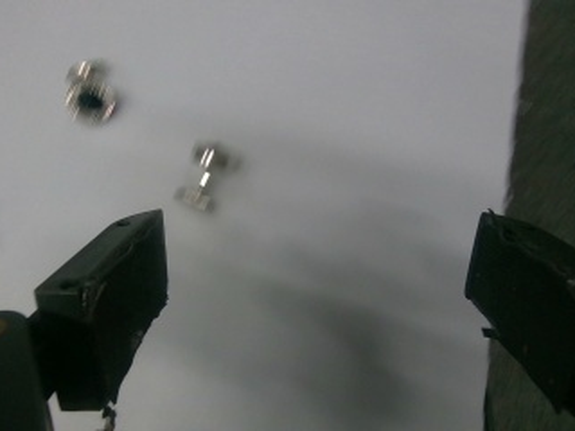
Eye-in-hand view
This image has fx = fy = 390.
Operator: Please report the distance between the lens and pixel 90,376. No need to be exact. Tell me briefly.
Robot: From where the picture was taken, pixel 90,376 is about 7 cm away.
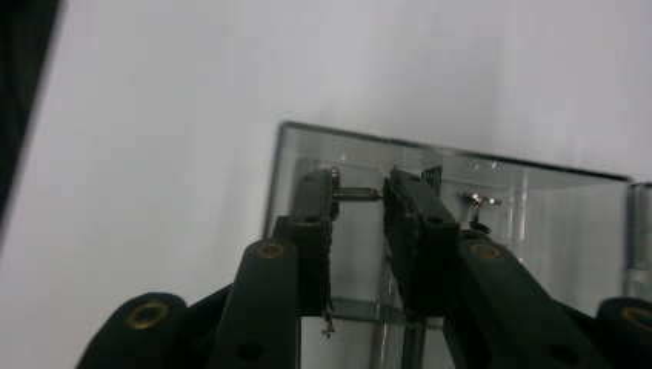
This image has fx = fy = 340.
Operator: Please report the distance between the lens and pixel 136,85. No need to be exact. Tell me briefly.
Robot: From where the picture was taken, pixel 136,85 is about 15 cm away.
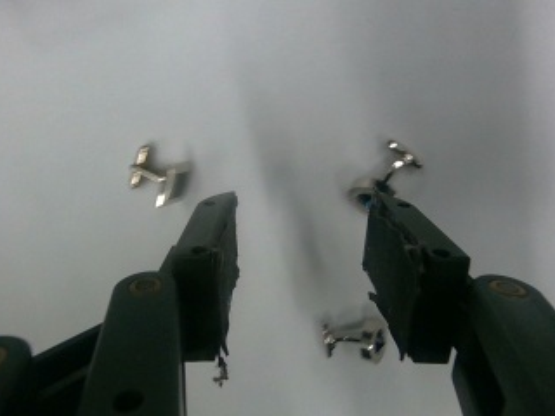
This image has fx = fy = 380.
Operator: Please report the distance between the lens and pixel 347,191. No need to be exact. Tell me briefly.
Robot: From where the picture was taken, pixel 347,191 is about 15 cm away.
